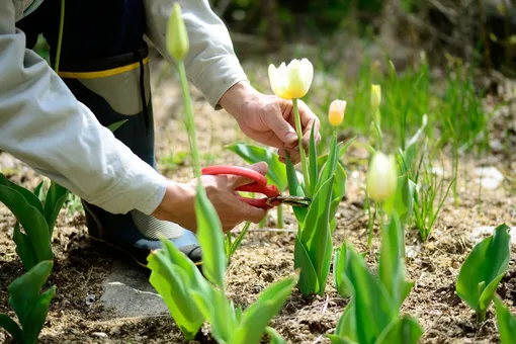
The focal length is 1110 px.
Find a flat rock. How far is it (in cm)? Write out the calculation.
Location: (130, 292)
Opposite edges: (108, 275), (162, 314)
Apparent size = sqrt((162 - 108)**2 + (314 - 275)**2) = 67 px
Actual size ~ 10.8 cm
Depth = focal length * actual size / apparent size = 1110 * 10.8 / 67 = 178.9 cm
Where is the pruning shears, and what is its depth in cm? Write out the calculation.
Location: (258, 187)
Opposite edges: (205, 167), (306, 206)
Apparent size = sqrt((306 - 205)**2 + (206 - 167)**2) = 108 px
Actual size ~ 16.0 cm
Depth = focal length * actual size / apparent size = 1110 * 16.0 / 108 = 164.4 cm
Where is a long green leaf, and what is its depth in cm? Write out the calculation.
Location: (319, 234)
Opposite edges: (318, 292), (330, 177)
Apparent size = sqrt((330 - 318)**2 + (292 - 177)**2) = 116 px
Actual size ~ 17.2 cm
Depth = focal length * actual size / apparent size = 1110 * 17.2 / 116 = 164.6 cm
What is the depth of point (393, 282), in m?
1.448
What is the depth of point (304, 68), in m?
1.626
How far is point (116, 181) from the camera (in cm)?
154.4
